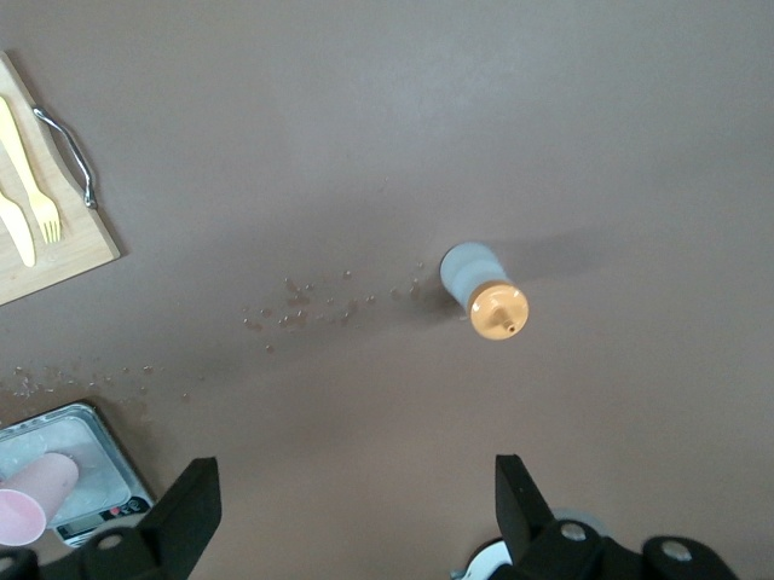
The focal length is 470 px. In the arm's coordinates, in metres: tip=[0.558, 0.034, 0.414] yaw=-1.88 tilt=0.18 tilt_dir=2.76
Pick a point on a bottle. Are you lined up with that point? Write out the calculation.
Bottle: pixel (474, 277)
Spot straight below the gripper: (380, 240)
Gap right in the picture ≈ 0.095 m
Gap up in the picture ≈ -0.019 m
Picture right, in the arm's axes = (cos(yaw), sin(yaw)) = (cos(-1.88), sin(-1.88)) = (-0.304, -0.953)
Picture up, in the arm's axes = (-sin(yaw), cos(yaw)) = (0.953, -0.304)
Move = gap right * picture right + gap up * picture up = 0.095 * (-0.304, -0.953) + (-0.019) * (0.953, -0.304) = (-0.047, -0.085) m
Target = tip + move = (0.558, 0.034) + (-0.047, -0.085) = (0.511, -0.051) m
Length of the move = sqrt((-0.047)^2 + (-0.085)^2) = 0.097 m
Lined up (within 0.02 m)? 0.097 >= 0.02, so no
